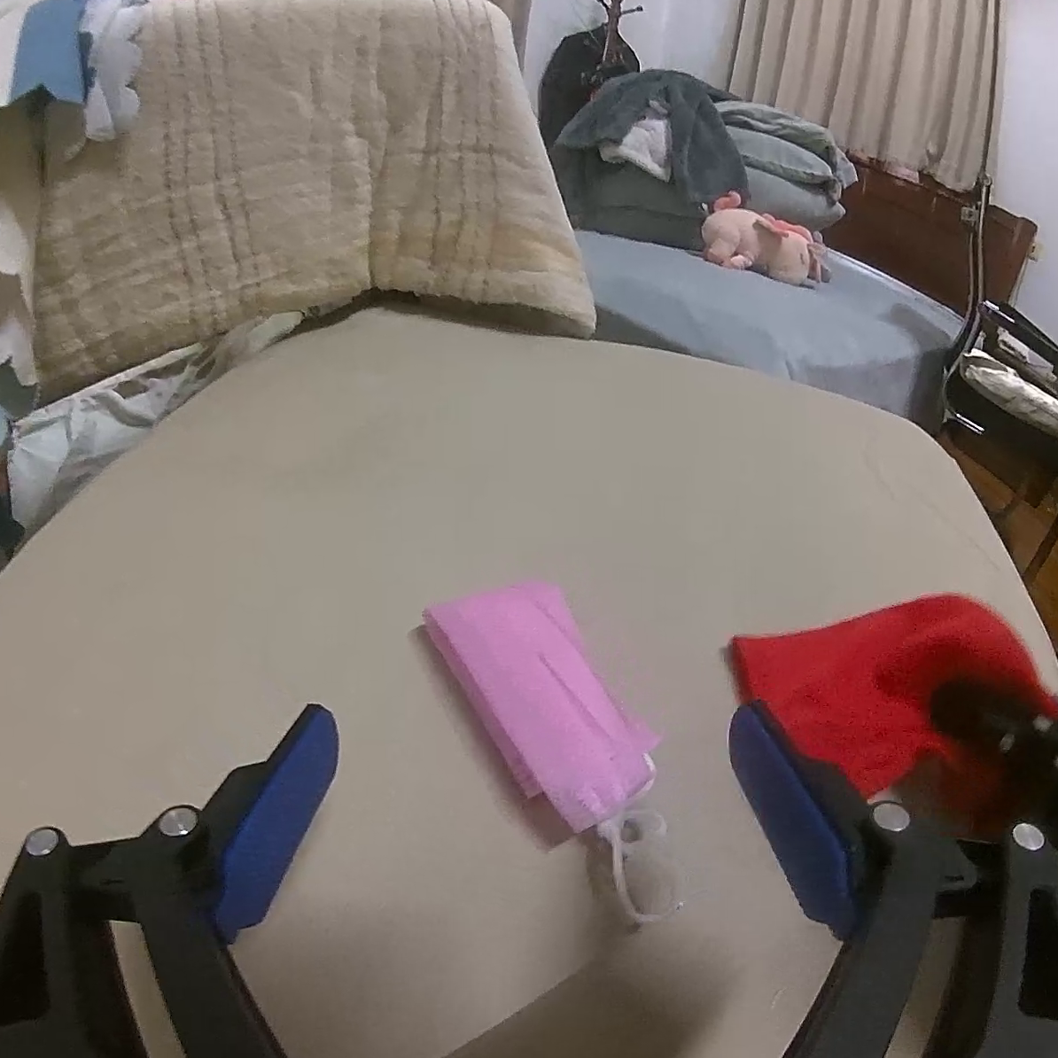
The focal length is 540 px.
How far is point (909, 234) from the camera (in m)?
1.624
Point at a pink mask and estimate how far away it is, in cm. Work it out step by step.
Position in the image: (535, 707)
Endpoints: (488, 734), (590, 664)
Apparent span = sqrt((590 - 488)^2 + (734 - 664)^2) = 124 px
Physical span: about 3.7 cm
Distance from the camera = focal length * physical span / apparent span = 540 * 3.7 / 124 = 16.1 cm
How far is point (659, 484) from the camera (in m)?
0.268
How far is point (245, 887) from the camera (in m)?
0.063
